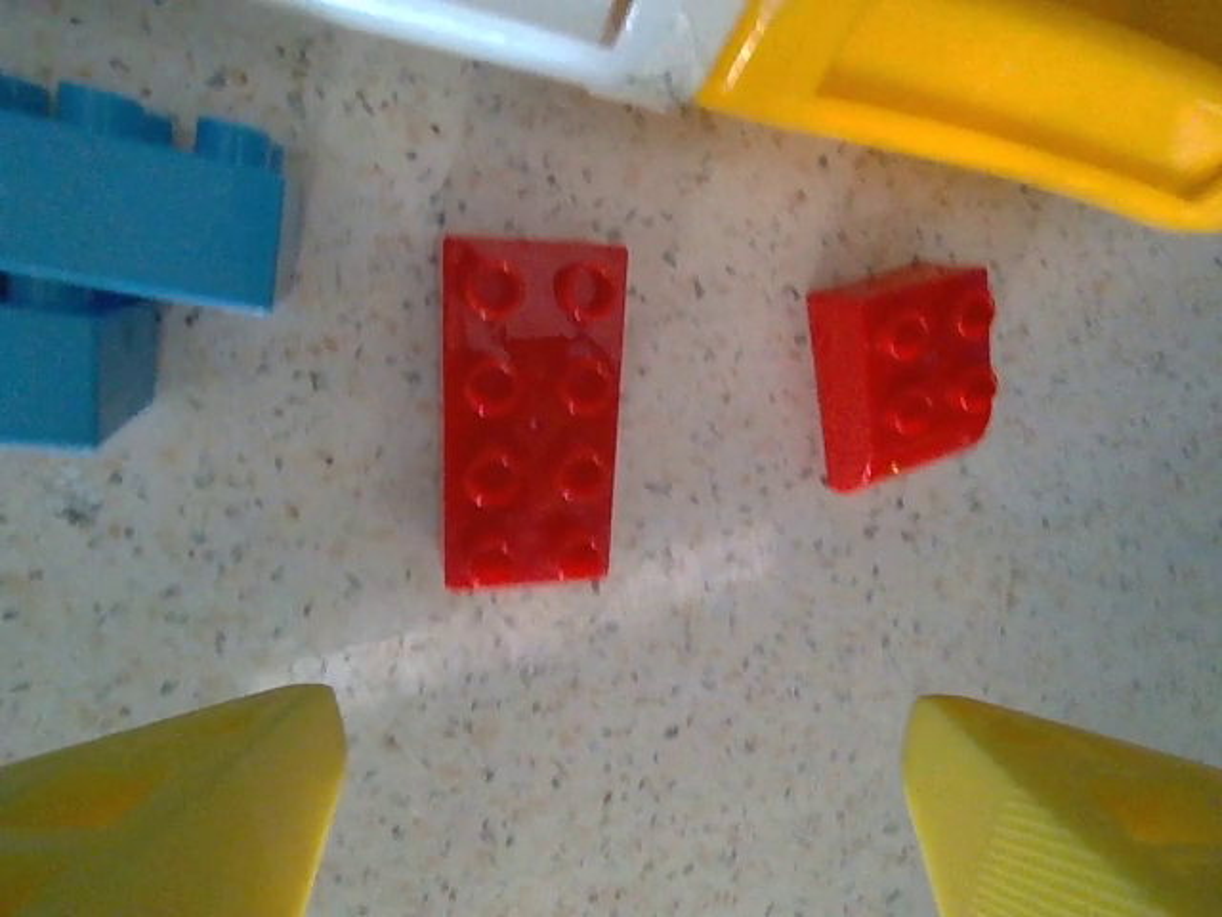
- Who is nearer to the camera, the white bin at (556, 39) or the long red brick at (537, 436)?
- The white bin
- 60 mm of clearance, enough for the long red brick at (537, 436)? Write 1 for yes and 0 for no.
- 1
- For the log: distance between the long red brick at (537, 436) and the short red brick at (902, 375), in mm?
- About 76 mm
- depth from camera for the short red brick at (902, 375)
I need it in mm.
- About 151 mm
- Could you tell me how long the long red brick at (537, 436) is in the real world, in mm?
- About 61 mm
